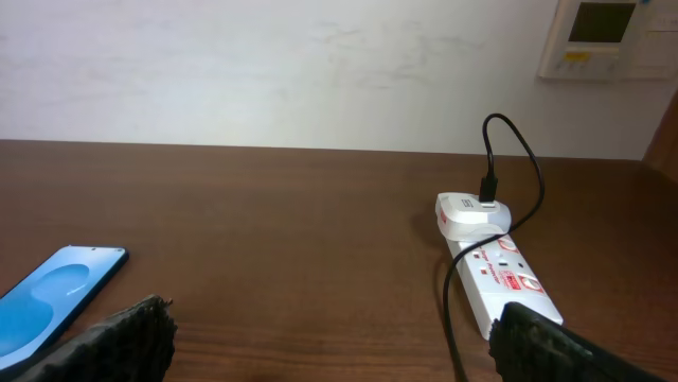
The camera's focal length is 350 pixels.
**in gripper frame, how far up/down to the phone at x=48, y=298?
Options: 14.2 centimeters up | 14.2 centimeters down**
14.2 centimeters down

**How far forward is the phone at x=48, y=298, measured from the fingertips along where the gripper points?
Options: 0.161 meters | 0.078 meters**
0.161 meters

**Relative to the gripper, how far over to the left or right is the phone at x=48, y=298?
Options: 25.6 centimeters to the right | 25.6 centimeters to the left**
25.6 centimeters to the left

